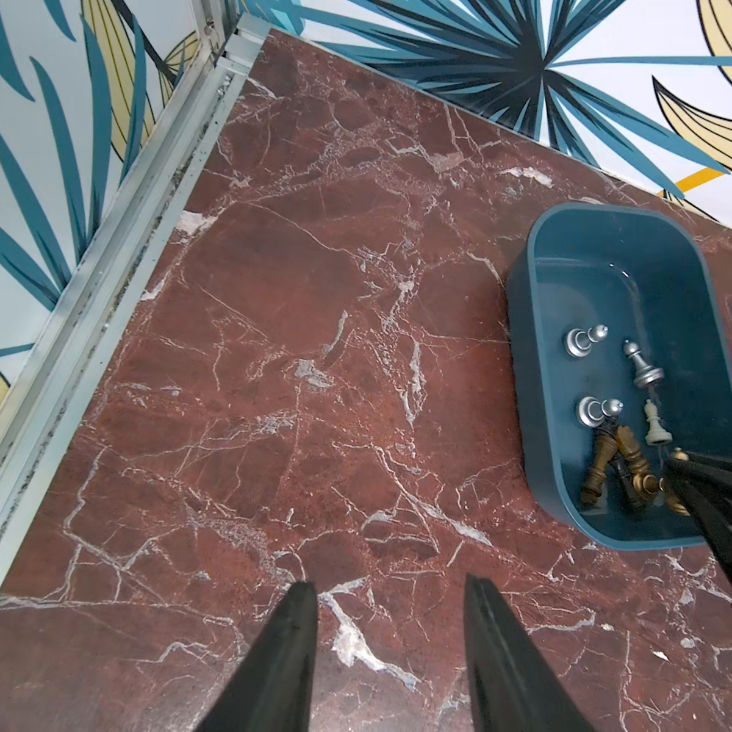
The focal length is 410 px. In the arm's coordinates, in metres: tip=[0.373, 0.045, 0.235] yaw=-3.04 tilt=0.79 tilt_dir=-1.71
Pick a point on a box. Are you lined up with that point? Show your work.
Box: pixel (518, 355)
Going straight down, the gripper lands at: (319, 527)
Offset right in the picture ≈ 0.152 m
Offset up in the picture ≈ 0.124 m
Picture right, in the arm's axes = (cos(yaw), sin(yaw)) = (cos(-3.04), sin(-3.04)) = (-0.995, -0.101)
Picture up, in the arm's axes = (-sin(yaw), cos(yaw)) = (0.101, -0.995)
Move = offset right · picture right + offset up · picture up = 0.152 · (-0.995, -0.101) + 0.124 · (0.101, -0.995) = (-0.139, -0.139) m
New position = tip + move = (0.373, 0.045) + (-0.139, -0.139) = (0.234, -0.094) m
Length of the move = √((-0.139)² + (-0.139)²) = 0.197 m
Lined up (within 0.02 m)? 0.197 ≥ 0.02, so no
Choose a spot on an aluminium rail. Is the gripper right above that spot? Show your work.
Aluminium rail: pixel (71, 330)
Going straight down, the gripper lands at: (319, 527)
Offset right in the picture ≈ -0.199 m
Offset up in the picture ≈ 0.139 m
Picture right, in the arm's axes = (cos(yaw), sin(yaw)) = (cos(-3.04), sin(-3.04)) = (-0.995, -0.101)
Picture up, in the arm's axes = (-sin(yaw), cos(yaw)) = (0.101, -0.995)
Move = offset right · picture right + offset up · picture up = -0.199 · (-0.995, -0.101) + 0.139 · (0.101, -0.995) = (0.212, -0.118) m
New position = tip + move = (0.373, 0.045) + (0.212, -0.118) = (0.585, -0.073) m
Length of the move = √(0.212² + (-0.118)²) = 0.243 m
Lined up (within 0.02 m)? 0.243 ≥ 0.02, so no
